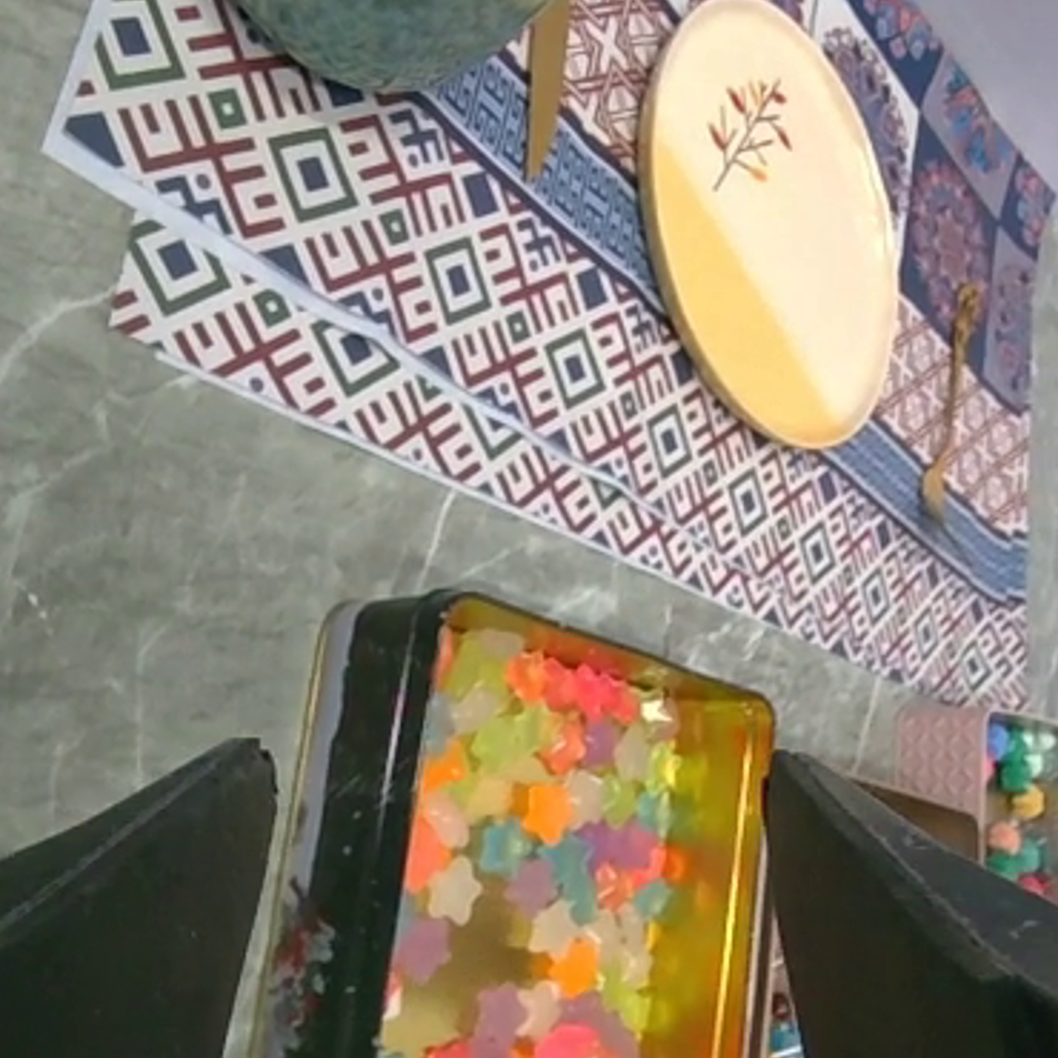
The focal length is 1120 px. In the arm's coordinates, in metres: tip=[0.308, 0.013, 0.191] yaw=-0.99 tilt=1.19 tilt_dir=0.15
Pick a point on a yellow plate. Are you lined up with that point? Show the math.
Yellow plate: at (773, 238)
Spot straight below the gripper: (9, 770)
Error right in the image ≈ 0.318 m
Error up in the image ≈ 0.251 m
Image right, in the arm's axes = (cos(yaw), sin(yaw)) = (cos(-0.99), sin(-0.99)) = (0.549, -0.836)
Image up, in the arm's axes = (-sin(yaw), cos(yaw)) = (0.836, 0.549)
Move = error right × image right + error up × image up = 0.318 × (0.549, -0.836) + 0.251 × (0.836, 0.549) = (0.384, -0.128) m
Goal = tip + move = (0.308, 0.013) + (0.384, -0.128) = (0.692, -0.115) m
Distance to move = √(0.384² + (-0.128)²) = 0.405 m
Lined up (within 0.02 m)? 0.405 ≥ 0.02, so no
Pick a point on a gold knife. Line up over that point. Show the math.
Gold knife: at (544, 81)
Spot straight below the gripper: (9, 770)
Error right in the image ≈ 0.169 m
Error up in the image ≈ 0.260 m
Image right, in the arm's axes = (cos(yaw), sin(yaw)) = (cos(-0.99), sin(-0.99)) = (0.549, -0.836)
Image up, in the arm's axes = (-sin(yaw), cos(yaw)) = (0.836, 0.549)
Move = error right × image right + error up × image up = 0.169 × (0.549, -0.836) + 0.260 × (0.836, 0.549) = (0.310, 0.001) m
Goal = tip + move = (0.308, 0.013) + (0.310, 0.001) = (0.618, 0.014) m
Distance to move = √(0.310² + 0.001²) = 0.310 m
Lined up before moving (within 0.02 m)? 0.310 ≥ 0.02, so no
